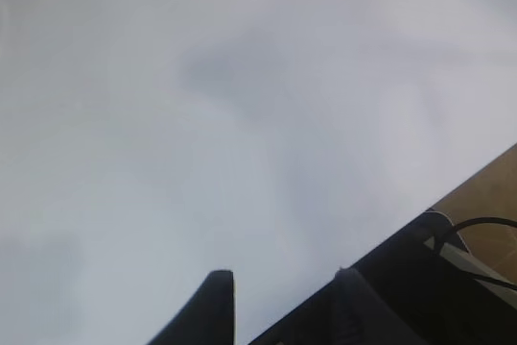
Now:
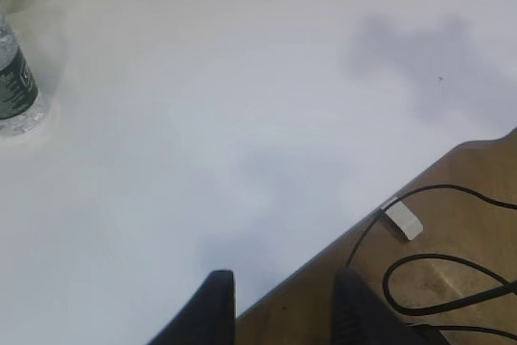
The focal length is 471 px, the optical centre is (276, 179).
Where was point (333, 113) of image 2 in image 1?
[407, 44]
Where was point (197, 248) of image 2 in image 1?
[206, 245]
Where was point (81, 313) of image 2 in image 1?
[57, 329]
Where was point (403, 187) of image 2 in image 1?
[485, 166]
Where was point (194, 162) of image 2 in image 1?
[205, 116]
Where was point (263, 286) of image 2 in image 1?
[289, 300]
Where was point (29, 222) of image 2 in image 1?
out of view
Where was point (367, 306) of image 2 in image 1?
on the gripper
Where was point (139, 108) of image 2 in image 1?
[125, 18]
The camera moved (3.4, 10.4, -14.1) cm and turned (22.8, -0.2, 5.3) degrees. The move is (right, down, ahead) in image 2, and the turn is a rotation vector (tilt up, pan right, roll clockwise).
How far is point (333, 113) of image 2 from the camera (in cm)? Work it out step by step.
In image 1: (407, 44)
Lens distortion: small
Without the rotation = (407, 44) rotated by (-22.8, 0.2, -5.3) degrees = (400, 224)
Disparity in y = 224 − 113 = 111 px
Pixels from centre = 224 − 179 = 45 px
Depth = (focal length × move down − pixels from centre × move ahead) / disparity = (471 × 10.4 − 45 × (-14.1)) / 111 = (4898.4 − (-634.5)) / 111 = 5532.9 / 111 = 49.8 cm
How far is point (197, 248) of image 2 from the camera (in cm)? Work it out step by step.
In image 1: (206, 245)
Lens distortion: small
Without the rotation = (206, 245) rotated by (-22.8, 0.2, -5.3) degrees = (214, 467)
Disparity in y = 467 − 248 = 219 px
Pixels from centre = 467 − 179 = 288 px
Depth = (focal length × move down − pixels from centre × move ahead) / disparity = (471 × 10.4 − 288 × (-14.1)) / 219 = (4898.4 − (-4060.8)) / 219 = 8959.2 / 219 = 40.9 cm
